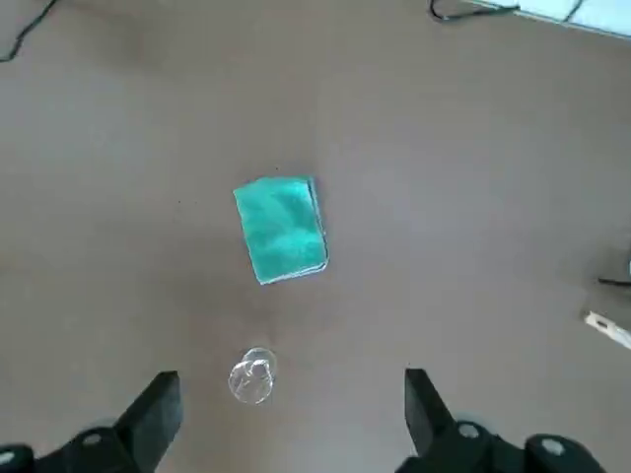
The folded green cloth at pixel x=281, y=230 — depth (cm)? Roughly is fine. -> 56 cm
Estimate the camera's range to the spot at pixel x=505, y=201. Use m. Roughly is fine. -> 0.56 m
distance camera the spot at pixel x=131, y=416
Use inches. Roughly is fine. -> 5 in
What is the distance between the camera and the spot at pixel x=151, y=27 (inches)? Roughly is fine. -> 22 in
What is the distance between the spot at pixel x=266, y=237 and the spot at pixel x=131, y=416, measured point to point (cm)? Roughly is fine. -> 43 cm
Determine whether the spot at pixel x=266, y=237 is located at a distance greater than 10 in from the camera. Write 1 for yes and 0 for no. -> 1
